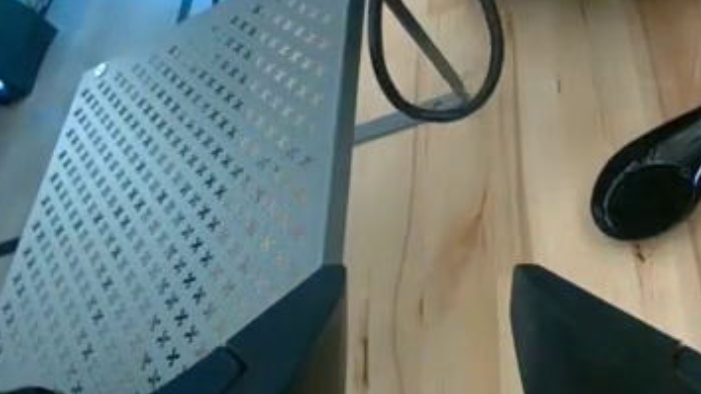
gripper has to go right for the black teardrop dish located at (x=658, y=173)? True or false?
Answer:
True.
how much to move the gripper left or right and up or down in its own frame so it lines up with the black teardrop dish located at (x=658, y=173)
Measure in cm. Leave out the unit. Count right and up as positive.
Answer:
[12.4, -4.2]
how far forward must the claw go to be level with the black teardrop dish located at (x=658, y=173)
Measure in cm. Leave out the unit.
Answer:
19.1
